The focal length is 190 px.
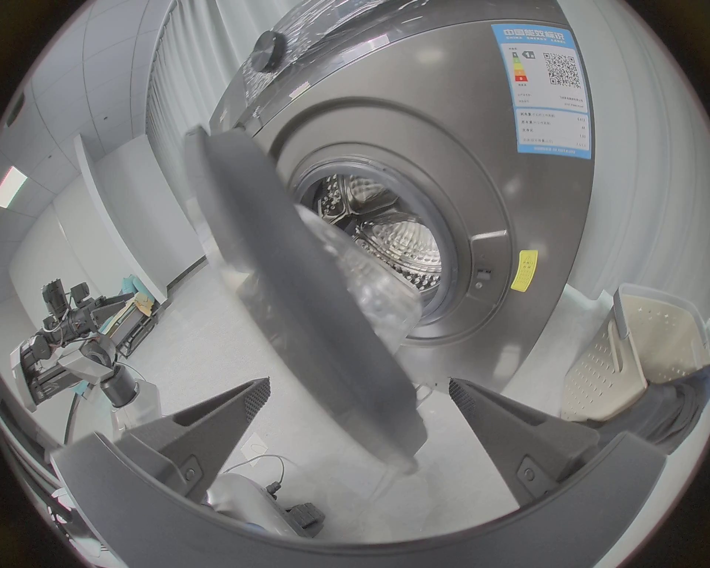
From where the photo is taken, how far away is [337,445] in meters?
0.469

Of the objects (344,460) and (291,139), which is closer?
(291,139)

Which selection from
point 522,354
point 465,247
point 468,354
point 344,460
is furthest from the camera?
point 344,460

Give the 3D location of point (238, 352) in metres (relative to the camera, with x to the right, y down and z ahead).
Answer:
(-0.639, 0.374, 0.921)

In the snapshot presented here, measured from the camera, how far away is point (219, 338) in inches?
41.96

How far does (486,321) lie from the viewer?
242 millimetres

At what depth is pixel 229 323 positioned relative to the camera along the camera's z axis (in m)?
1.171

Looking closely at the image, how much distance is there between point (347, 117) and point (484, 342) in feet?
1.192

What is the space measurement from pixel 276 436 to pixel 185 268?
337.7 centimetres

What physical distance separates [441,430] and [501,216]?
21.55 inches

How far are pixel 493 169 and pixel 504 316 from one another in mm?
186

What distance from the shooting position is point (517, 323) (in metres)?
0.209

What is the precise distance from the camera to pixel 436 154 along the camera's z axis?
0.152m

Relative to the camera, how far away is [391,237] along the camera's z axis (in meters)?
0.595

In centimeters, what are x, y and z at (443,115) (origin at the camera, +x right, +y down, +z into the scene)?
(7.4, -14.2, 12.2)

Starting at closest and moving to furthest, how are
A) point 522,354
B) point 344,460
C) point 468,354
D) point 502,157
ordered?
point 502,157 → point 522,354 → point 468,354 → point 344,460

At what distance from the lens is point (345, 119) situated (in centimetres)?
17.2

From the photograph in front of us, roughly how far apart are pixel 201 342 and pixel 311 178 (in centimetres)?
142.8

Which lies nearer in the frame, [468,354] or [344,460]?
[468,354]

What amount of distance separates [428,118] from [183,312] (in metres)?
2.443

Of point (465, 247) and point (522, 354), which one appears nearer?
point (465, 247)

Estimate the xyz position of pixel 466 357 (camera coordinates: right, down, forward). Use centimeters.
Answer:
(20.8, 13.7, 31.6)

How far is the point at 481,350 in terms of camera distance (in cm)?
28.1
